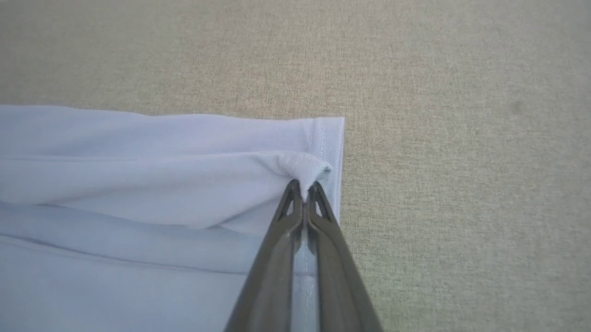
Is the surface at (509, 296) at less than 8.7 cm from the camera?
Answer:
No.
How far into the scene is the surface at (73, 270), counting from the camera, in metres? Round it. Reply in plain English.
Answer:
The surface at (73, 270) has a depth from the camera of 0.13 m.
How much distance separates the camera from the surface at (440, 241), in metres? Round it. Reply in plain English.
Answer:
The surface at (440, 241) is at a depth of 0.13 m.
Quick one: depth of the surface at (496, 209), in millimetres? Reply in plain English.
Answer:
The surface at (496, 209) sits 130 mm from the camera.
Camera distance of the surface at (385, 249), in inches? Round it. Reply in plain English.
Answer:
Measured from the camera, the surface at (385, 249) is 5 in away.
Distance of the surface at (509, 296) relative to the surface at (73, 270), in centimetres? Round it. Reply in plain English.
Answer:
Going straight from the surface at (73, 270) to the surface at (509, 296) covers 25 cm.
